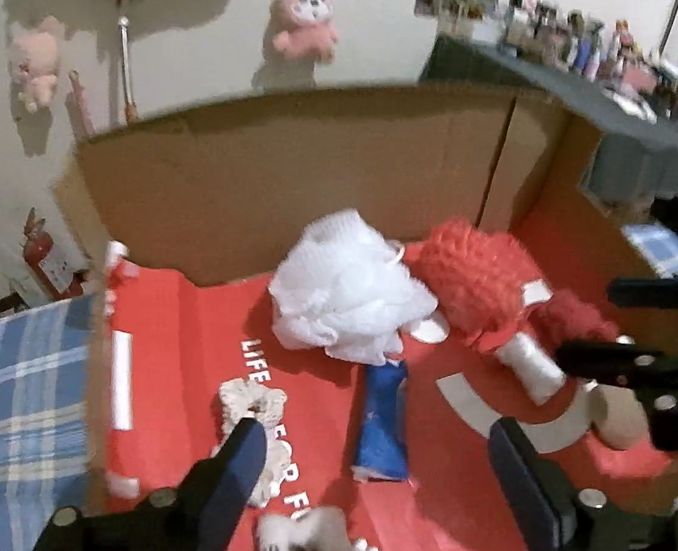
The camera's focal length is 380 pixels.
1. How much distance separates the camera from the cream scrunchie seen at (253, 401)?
around 0.186 m
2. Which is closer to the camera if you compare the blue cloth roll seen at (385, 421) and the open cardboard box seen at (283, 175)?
the blue cloth roll
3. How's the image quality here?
It's soft and a bit blurry, with dim, uneven indoor lighting.
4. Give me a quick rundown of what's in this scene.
An open cardboard box with a red printed lining holds a fluffy white mesh pouf, a red puffy one, a blue packet-like item and some cream scrunchie-like pieces. Dark gripper parts reach in from the edges. Behind the box are a pale wall with pink plush toys and a cluttered dark-covered surface.
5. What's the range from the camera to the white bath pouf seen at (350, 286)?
around 0.192 m
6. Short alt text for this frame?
Gripper over a red-lined box of soft items
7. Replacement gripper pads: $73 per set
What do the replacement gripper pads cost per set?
$73
